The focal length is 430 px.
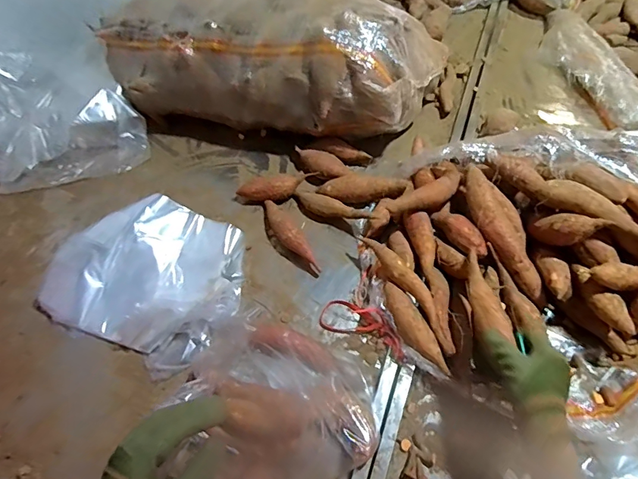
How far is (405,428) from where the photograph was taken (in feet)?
1.889

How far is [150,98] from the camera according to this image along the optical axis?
2.940 feet

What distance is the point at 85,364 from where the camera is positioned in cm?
67.7

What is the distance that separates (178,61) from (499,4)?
2.855ft

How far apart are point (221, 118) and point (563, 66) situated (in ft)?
2.595

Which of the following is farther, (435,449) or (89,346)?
(89,346)

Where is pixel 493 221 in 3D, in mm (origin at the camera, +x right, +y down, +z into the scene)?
(266, -28, 625)

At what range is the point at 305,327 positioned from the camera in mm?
679

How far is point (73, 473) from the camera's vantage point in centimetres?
59.6

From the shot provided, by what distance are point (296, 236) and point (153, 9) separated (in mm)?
541

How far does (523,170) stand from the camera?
2.078 ft

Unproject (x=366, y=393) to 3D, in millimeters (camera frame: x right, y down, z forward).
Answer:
(67, 215, 590)

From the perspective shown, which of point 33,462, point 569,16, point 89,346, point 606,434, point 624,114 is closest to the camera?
point 606,434

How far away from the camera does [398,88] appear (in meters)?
0.744

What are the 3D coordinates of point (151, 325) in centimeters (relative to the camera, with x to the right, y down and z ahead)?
(-25.4, 13.2, 67.8)

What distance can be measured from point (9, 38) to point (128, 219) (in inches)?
28.96

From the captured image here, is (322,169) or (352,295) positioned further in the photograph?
(322,169)

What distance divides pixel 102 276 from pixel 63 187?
277 millimetres

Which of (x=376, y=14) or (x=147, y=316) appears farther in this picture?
(x=376, y=14)

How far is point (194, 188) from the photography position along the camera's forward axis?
34.56 inches

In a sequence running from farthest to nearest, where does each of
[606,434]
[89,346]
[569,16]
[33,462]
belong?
[569,16], [89,346], [33,462], [606,434]

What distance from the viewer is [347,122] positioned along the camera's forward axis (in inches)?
32.23

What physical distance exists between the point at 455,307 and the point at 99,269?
57.6cm
